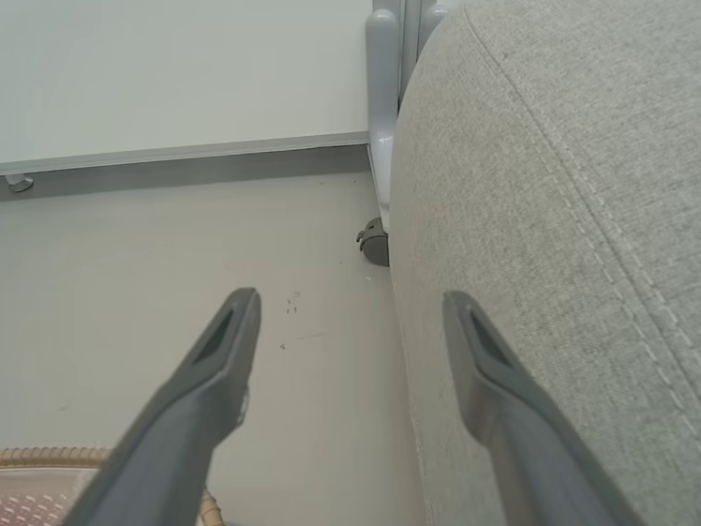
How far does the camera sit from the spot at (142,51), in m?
0.598 m.

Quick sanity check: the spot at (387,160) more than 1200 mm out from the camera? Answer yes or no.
No.

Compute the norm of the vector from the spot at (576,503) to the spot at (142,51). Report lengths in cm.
68.9 cm.

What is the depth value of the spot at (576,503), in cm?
5.8 cm.

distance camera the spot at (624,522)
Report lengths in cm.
5.6 cm.

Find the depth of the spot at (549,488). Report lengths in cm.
6.1 cm.

